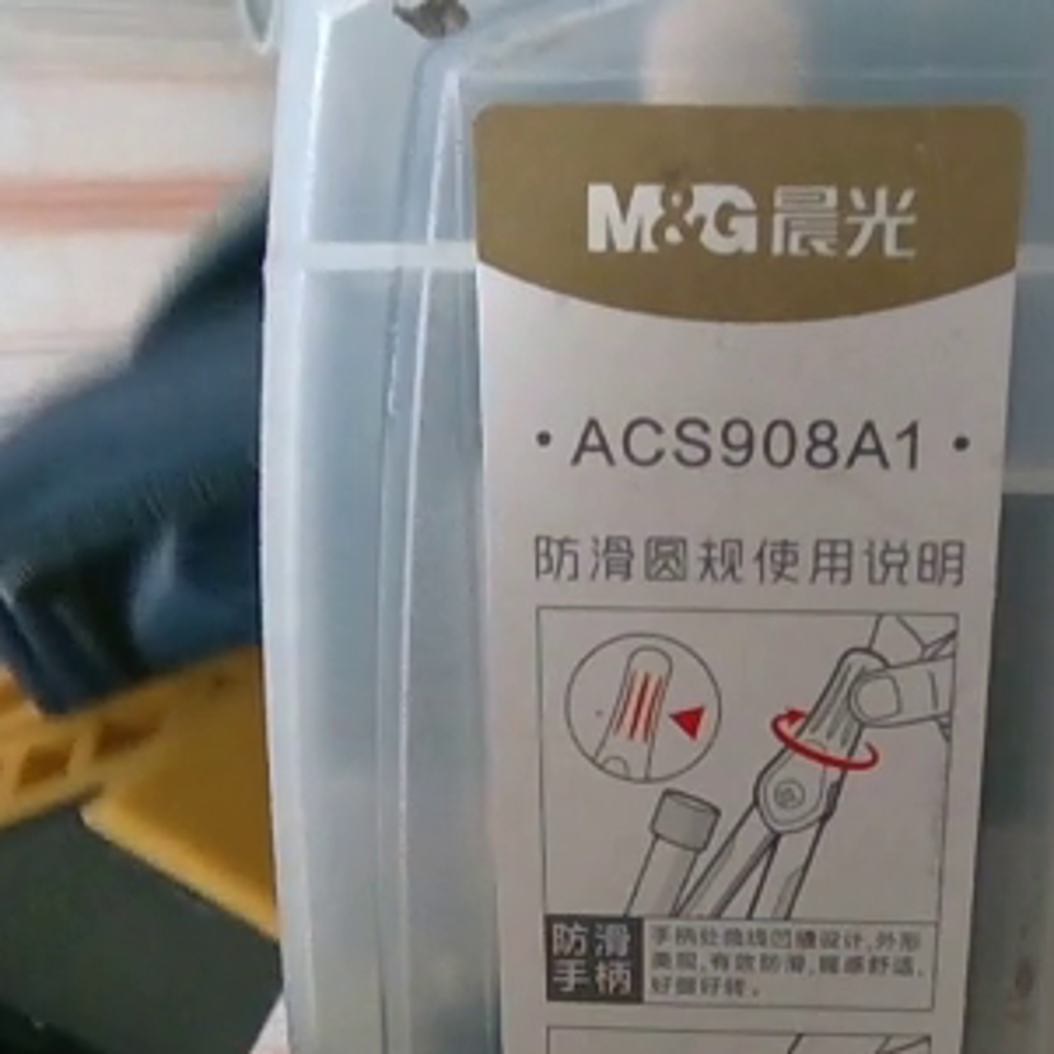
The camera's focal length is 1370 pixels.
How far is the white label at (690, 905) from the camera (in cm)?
7.3
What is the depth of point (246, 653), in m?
0.170
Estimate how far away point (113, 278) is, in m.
0.777
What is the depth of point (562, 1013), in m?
0.075
